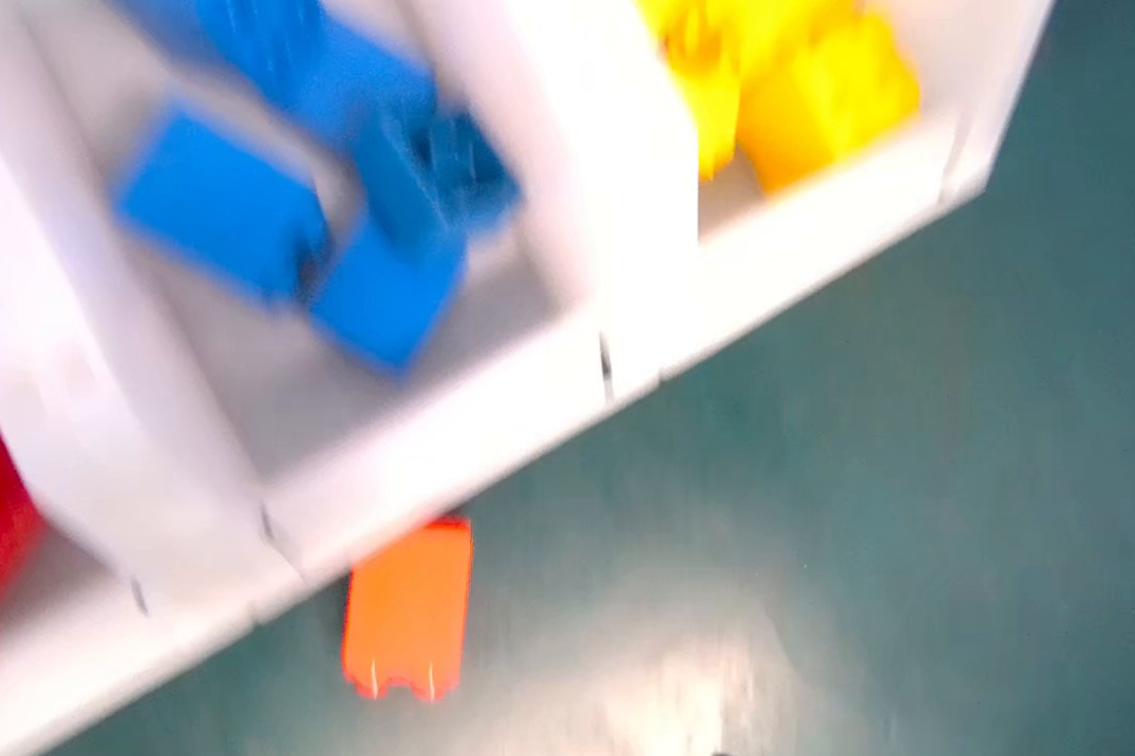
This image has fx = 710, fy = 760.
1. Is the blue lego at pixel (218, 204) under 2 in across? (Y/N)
Y
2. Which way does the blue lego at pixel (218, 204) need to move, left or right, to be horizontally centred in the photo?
right
